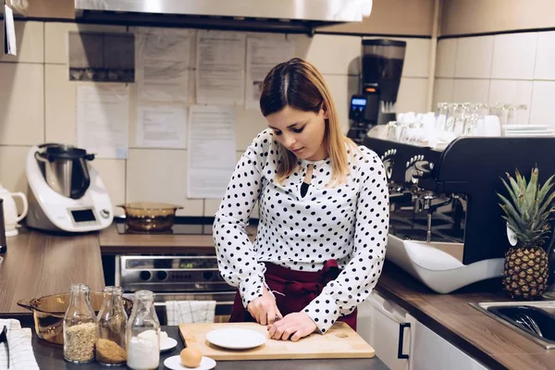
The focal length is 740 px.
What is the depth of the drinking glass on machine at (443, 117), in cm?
245.7
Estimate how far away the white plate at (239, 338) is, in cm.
162.2
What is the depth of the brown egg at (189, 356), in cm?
147.4
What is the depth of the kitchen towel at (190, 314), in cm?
271.7
